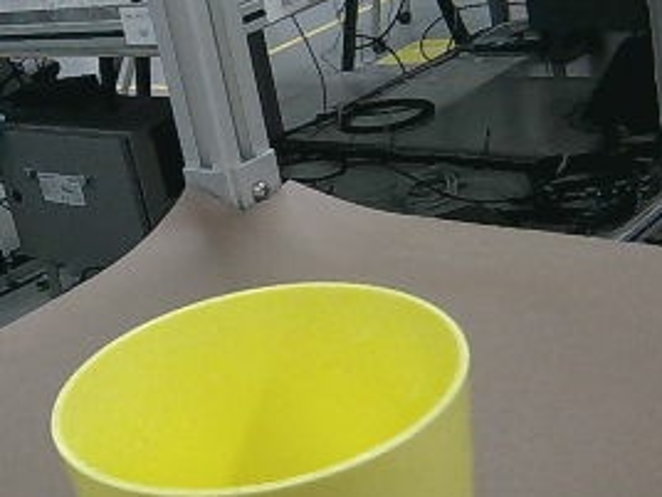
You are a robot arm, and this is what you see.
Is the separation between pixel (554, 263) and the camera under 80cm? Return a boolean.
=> true
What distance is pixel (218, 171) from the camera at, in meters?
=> Around 0.535m.
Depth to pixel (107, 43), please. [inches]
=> It's 60.7in away.
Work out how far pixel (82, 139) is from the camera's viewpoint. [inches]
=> 83.4in, roughly.
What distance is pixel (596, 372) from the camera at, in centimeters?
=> Its depth is about 37.3cm.
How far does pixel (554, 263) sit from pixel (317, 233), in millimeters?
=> Roughly 110mm.
